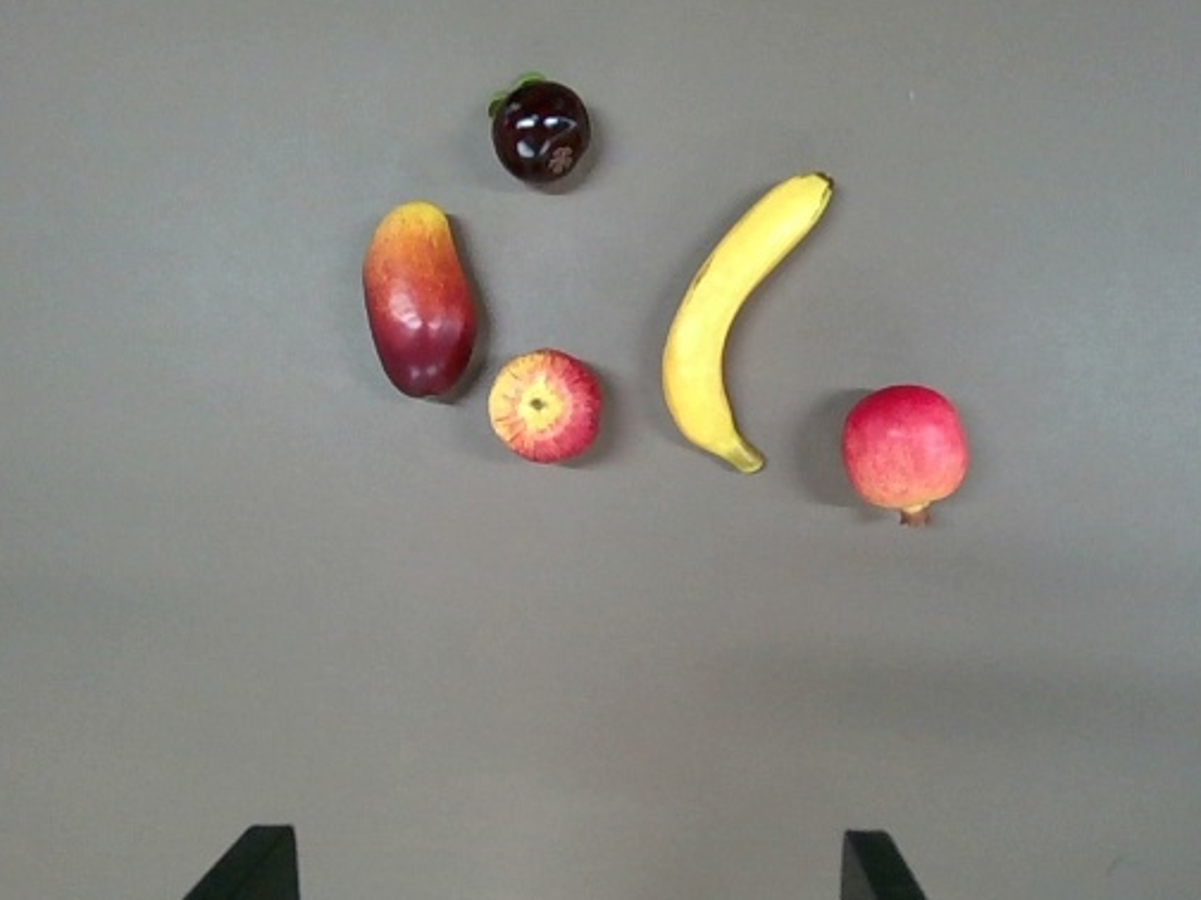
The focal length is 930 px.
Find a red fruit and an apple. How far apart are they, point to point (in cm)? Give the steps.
Red fruit: pixel (901, 434), depth ≈ 54.6 cm
Apple: pixel (549, 394), depth ≈ 56.5 cm
Gap across the image ≈ 21.2 cm
Depth gap = 56.5 - 54.6 = 1.9 cm
Distance = √(gap across the image² + depth gap²) = √(21.2² + 1.9²) = 21.3 cm
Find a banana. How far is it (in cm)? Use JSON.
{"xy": [792, 208], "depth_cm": 56.7}
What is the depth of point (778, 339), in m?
0.61
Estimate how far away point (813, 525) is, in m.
0.63
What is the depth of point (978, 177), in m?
0.59
